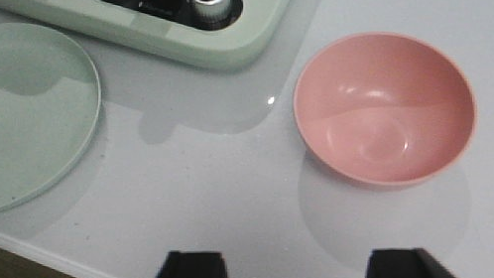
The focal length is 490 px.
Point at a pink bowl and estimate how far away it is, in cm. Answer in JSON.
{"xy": [385, 113], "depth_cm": 40.7}
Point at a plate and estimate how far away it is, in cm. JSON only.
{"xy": [35, 78], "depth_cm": 43.1}
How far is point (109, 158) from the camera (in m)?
0.404
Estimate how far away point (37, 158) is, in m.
0.396
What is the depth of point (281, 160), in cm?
40.5
